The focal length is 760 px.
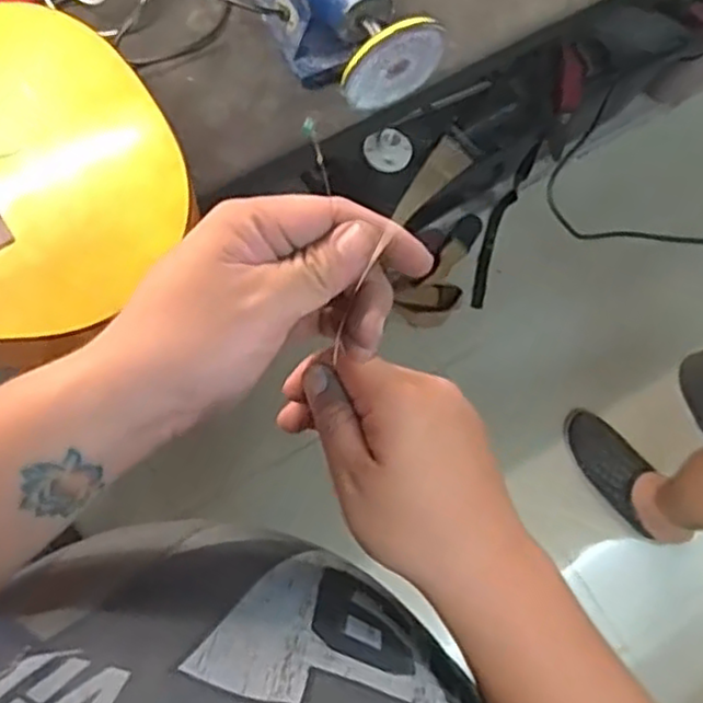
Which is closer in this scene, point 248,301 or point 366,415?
point 248,301

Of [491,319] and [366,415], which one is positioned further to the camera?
[491,319]

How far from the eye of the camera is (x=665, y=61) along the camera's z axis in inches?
59.37

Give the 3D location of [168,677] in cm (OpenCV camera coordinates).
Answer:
(-7.0, 12.2, 29.3)

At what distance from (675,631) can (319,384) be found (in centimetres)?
137.9

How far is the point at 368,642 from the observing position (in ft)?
1.157

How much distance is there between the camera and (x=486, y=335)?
5.306ft

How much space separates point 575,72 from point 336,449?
114.1 cm

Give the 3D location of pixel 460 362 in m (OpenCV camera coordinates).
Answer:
(0.221, 0.020, 1.583)

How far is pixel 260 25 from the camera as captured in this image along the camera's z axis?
34.26 inches

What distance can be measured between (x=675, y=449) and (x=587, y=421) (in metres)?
0.160

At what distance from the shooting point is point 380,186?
4.154 feet

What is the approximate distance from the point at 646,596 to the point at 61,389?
58.36 inches

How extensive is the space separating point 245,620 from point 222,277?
0.151 meters

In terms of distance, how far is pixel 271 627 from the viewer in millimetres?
340

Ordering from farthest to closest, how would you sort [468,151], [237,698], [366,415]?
[468,151], [366,415], [237,698]

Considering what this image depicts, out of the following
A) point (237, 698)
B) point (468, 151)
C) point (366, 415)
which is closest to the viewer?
point (237, 698)

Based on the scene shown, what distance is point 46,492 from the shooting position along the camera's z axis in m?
0.319

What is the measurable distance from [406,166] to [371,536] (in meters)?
0.989

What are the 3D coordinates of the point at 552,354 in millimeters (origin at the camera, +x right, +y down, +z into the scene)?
(400, 2, 1560)

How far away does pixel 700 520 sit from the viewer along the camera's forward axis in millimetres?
1249

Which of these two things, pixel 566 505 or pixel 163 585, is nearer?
pixel 163 585

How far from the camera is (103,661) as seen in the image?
0.290 m
